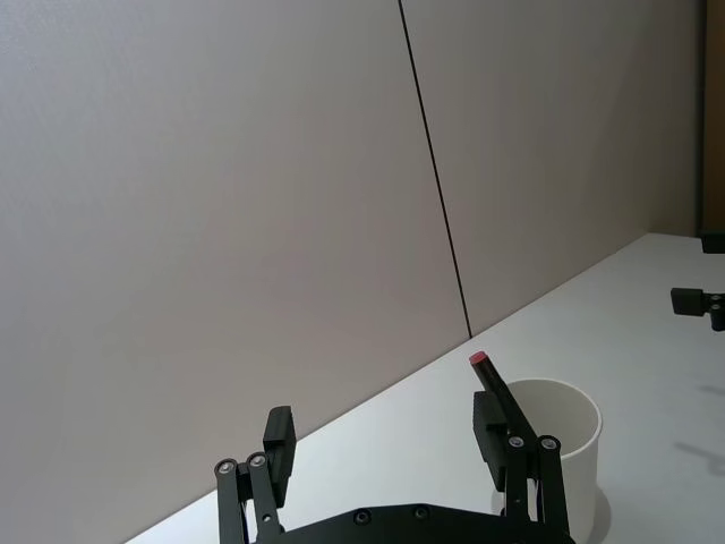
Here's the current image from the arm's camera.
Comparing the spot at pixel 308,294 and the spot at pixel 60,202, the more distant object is the spot at pixel 308,294.
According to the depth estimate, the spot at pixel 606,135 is 29.7 inches from the camera.
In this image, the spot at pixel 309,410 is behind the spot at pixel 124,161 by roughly 6.7 inches.
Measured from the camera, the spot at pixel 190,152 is 17.7 inches away.
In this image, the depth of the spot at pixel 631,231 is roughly 33.5 inches.
